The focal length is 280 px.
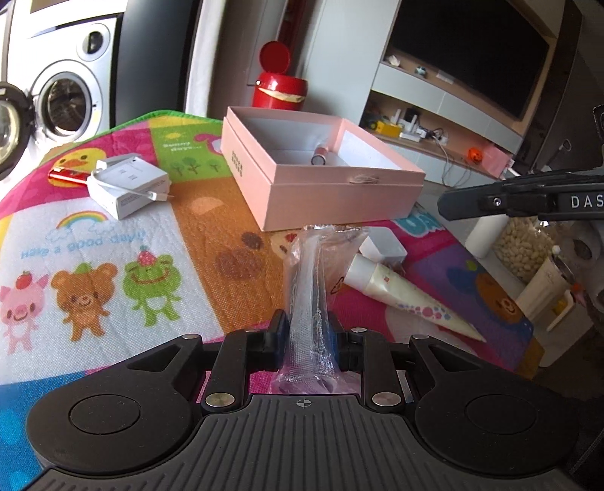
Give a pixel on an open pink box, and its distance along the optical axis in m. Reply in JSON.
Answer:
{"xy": [324, 181], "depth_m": 0.253}

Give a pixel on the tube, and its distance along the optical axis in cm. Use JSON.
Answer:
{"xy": [400, 291], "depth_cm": 20.3}

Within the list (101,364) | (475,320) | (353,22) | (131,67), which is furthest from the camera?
(353,22)

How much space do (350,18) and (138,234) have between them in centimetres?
172.8

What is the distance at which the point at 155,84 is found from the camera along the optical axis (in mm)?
958

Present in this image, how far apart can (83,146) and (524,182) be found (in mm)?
535

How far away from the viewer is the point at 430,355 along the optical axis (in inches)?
3.19

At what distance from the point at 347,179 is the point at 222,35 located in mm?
1325

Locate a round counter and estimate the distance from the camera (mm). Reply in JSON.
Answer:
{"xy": [211, 241], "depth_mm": 237}

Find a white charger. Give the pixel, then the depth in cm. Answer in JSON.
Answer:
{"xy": [383, 245], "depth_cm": 25.7}

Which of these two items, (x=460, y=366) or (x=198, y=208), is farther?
(x=198, y=208)

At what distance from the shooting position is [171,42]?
0.85 metres

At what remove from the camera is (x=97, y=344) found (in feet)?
0.45

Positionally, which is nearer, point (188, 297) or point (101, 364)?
point (101, 364)

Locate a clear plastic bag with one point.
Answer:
(313, 287)

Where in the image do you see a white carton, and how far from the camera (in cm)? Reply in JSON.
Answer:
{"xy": [126, 184], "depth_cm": 22.7}

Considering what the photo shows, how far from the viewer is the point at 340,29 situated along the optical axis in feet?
4.18

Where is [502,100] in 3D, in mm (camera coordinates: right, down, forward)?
(1767, -1307, 1763)

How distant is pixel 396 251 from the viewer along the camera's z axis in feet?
0.84

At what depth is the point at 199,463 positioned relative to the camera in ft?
0.12

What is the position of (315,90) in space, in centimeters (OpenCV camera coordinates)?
(8.2, -96.0, 153.2)

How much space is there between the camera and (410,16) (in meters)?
1.26

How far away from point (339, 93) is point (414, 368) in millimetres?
1796
